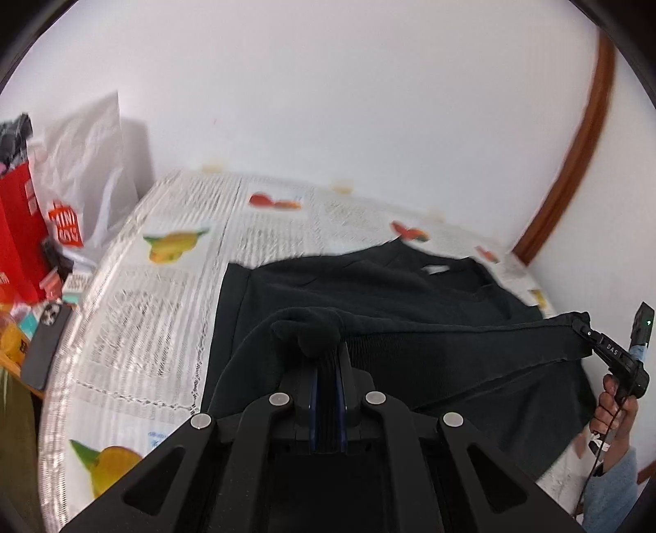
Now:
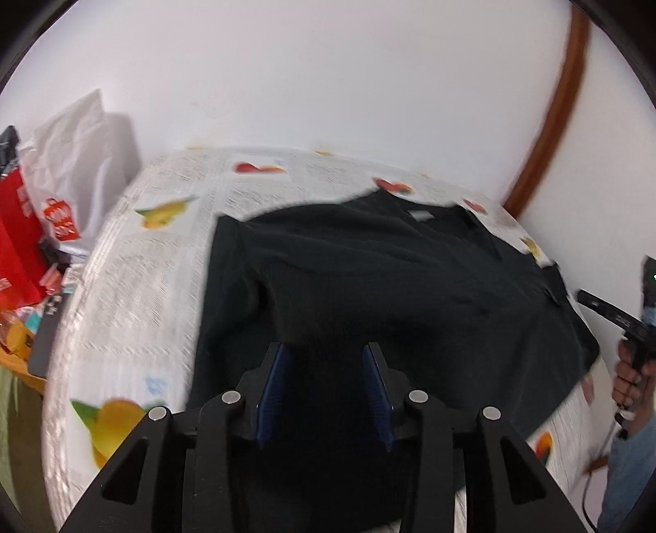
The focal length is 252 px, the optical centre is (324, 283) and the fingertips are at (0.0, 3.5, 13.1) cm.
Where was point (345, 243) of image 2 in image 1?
[359, 303]
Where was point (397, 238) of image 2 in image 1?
[411, 295]
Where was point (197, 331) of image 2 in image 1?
[203, 388]
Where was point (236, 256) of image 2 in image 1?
[247, 312]
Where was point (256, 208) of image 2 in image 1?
[269, 250]
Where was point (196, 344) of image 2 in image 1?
[202, 402]
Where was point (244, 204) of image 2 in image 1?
[258, 244]
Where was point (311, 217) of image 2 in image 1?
[328, 270]
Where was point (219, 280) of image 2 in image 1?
[230, 336]
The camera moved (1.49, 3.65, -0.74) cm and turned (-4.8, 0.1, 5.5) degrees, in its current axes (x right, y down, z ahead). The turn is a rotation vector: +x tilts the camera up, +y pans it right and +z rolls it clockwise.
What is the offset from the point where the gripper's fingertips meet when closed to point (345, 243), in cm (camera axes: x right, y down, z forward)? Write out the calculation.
Match in image 1: (359, 303)
Lens distortion: small
With the camera's turn undone = (359, 303) rotated by (4.8, -0.1, -5.5) degrees = (359, 278)
Disparity in y = 278 - 243 = 35 px
Pixels from centre = 278 - 283 = -5 px
Depth = (focal length * move down - pixels from centre * move ahead) / disparity = (252 * 3.65 - (-5) * (-0.74)) / 35 = (919.8 - 3.7) / 35 = 916.1 / 35 = 26.2 cm
Right of the camera = (x - centre x) * depth / focal length = (345 - 324) * 26.2 / 252 = 2.2 cm
Down from the camera = (y - centre y) * depth / focal length = (243 - 283) * 26.2 / 252 = -4.2 cm
Offset = (right, down, depth) - fingertips = (2.2, -4.2, 26.2) - (0.0, 3.5, 13.1) = (2.2, -7.7, 13.1) cm
Between the fingers? no
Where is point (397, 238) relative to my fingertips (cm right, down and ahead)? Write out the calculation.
Match in image 1: (411, 295)
Lens distortion: too large to triangulate
Depth by eye ~ 29.0 cm
Right of the camera ~ 8.8 cm
Down from the camera ~ -5.4 cm
Offset = (right, down, depth) - fingertips = (8.8, -5.4, 29.0) - (0.0, 3.5, 13.1) = (8.8, -8.9, 15.9) cm
Between the fingers? no
